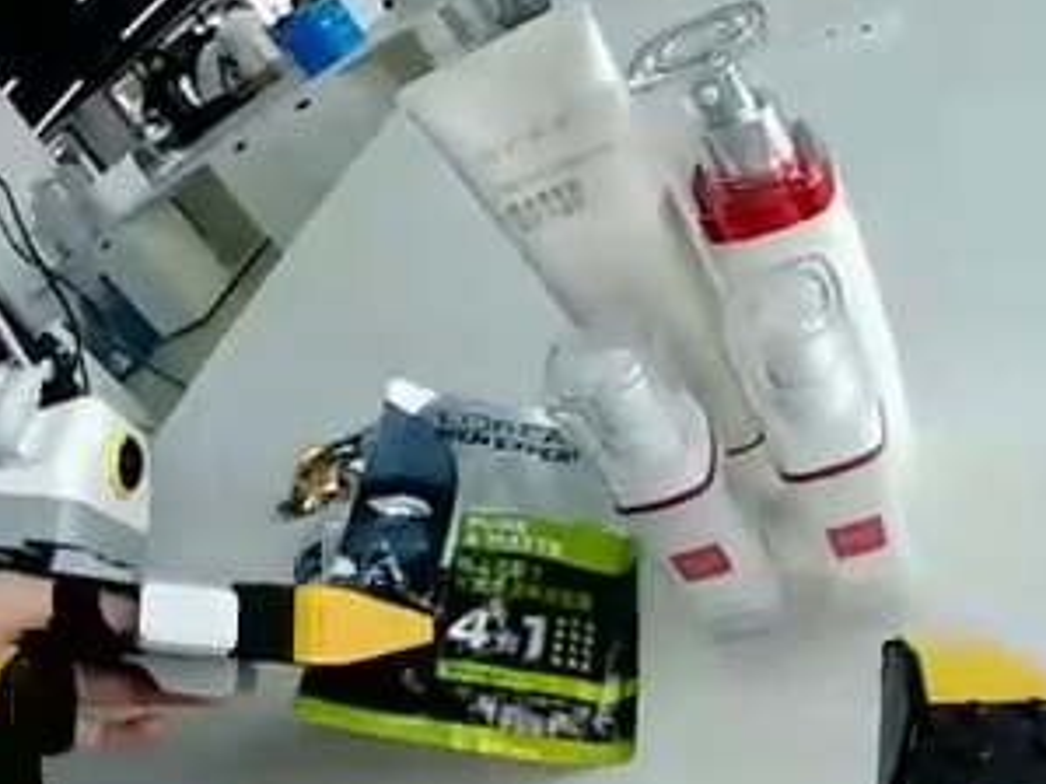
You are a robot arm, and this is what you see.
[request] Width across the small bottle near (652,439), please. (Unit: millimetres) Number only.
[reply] 30
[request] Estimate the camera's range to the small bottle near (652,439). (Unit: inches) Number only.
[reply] 6.6
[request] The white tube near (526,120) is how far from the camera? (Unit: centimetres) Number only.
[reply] 19.0
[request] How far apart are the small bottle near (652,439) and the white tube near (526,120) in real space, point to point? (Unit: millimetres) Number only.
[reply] 89
